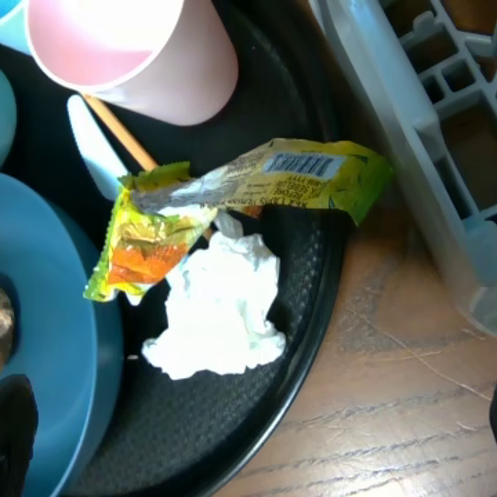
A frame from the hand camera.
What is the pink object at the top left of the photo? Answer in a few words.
A pink cup
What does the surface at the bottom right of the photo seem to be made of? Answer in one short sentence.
It seems to be made of wood, or a wood-effect material.
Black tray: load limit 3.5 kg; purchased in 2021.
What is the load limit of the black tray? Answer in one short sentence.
The black tray's load limit is 3.5 kg.
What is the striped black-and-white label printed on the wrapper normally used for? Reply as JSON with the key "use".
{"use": "scanning to identify a product"}
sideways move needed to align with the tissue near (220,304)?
2.1 centimetres left, more or less.
